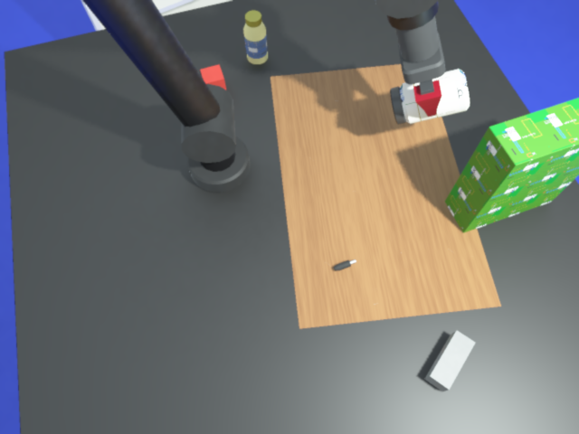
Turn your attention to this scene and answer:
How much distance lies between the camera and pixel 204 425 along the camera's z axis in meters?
0.643

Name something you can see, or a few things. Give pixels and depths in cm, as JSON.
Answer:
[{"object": "bottle", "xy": [255, 38], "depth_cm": 87.6}]

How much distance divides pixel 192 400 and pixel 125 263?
0.244m

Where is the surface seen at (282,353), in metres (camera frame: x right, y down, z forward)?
(-0.010, 0.202, 0.684)

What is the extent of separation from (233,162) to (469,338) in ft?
1.509

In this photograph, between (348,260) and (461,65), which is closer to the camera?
(348,260)

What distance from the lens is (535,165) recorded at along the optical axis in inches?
23.75

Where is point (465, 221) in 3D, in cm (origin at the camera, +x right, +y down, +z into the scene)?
(28.2, 0.8, 74.3)

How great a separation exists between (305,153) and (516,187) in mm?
353

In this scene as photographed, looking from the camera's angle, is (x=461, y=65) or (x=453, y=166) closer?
(x=453, y=166)

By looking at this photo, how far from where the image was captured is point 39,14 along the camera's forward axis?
2.093 meters

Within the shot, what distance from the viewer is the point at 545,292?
2.352 ft

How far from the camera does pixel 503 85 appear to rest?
89.9 cm

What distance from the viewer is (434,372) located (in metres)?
0.640

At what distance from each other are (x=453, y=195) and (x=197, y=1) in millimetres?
1335

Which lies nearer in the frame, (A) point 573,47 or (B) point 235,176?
(B) point 235,176

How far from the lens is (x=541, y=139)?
59.3 centimetres

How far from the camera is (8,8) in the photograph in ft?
6.931
